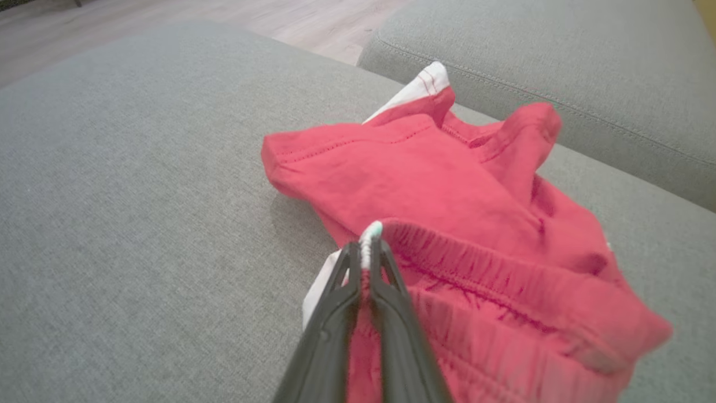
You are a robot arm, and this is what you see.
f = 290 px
**what depth is the garment at (431, 186) at
In inches, please. Roughly is fine.**
5 inches.

**what is distance of point (425, 46) to the camera
A: 17 inches
B: 8 inches**
A

**What is the true 3D distance from point (679, 109) to point (473, 127)?
A: 13 inches
B: 24 inches
C: 7 inches
D: 45 inches**
A

**What distance separates point (401, 219) from the garment at (431, 186) in inches? Roughly is fine.**
1 inch.

**Identify the one closer to the camera: point (401, 219) or point (473, 127).
A: point (473, 127)
B: point (401, 219)**
B

